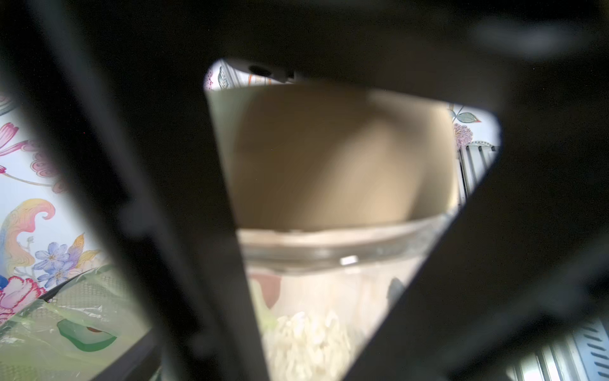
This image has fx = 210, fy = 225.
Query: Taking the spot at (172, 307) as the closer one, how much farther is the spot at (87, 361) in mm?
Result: 197 millimetres
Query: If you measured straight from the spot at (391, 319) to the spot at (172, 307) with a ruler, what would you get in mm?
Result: 40 millimetres
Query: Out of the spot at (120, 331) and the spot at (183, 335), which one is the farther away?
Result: the spot at (120, 331)
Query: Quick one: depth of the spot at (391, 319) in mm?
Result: 40 millimetres
